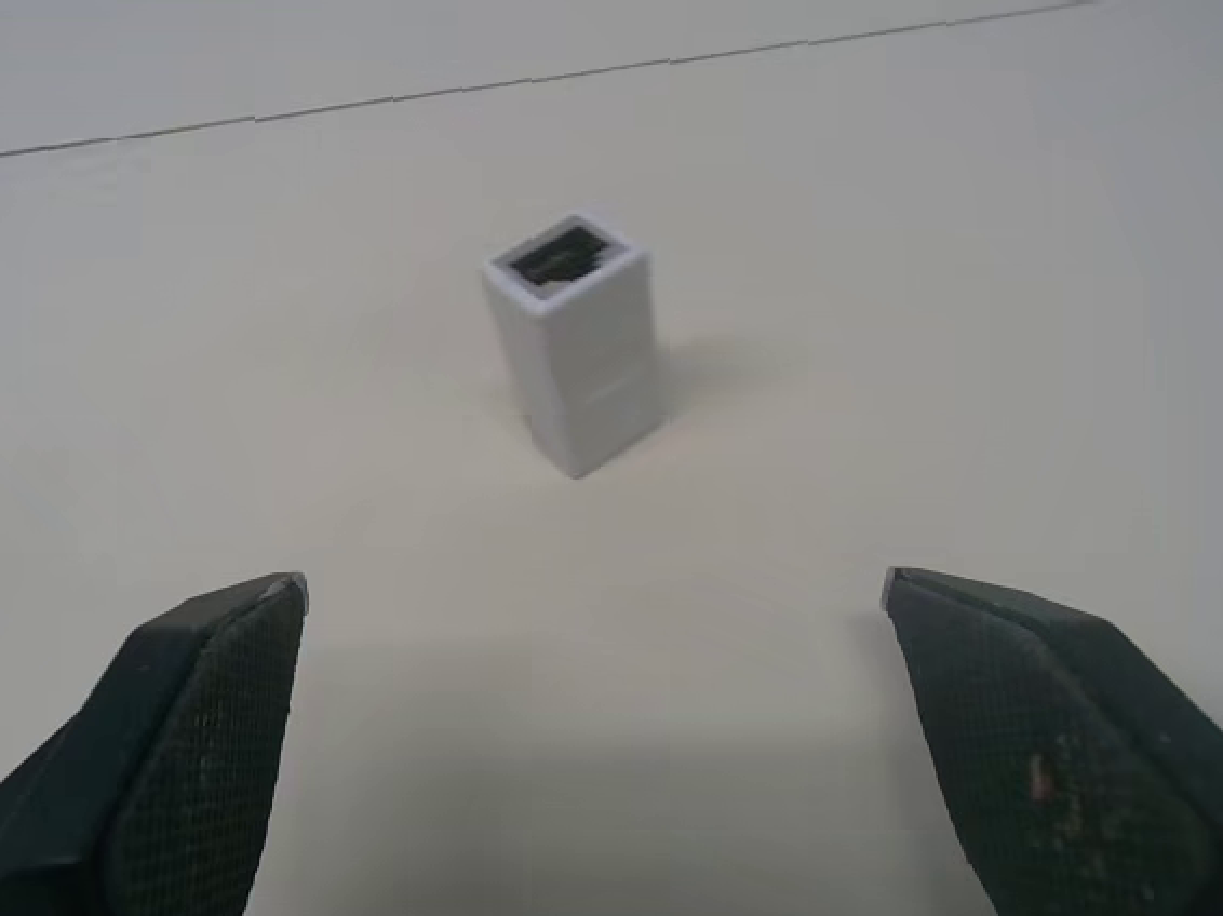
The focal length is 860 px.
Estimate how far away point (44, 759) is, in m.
0.062
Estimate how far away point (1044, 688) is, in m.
0.070
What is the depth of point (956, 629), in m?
0.085
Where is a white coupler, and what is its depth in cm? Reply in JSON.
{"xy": [578, 342], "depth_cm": 12.0}
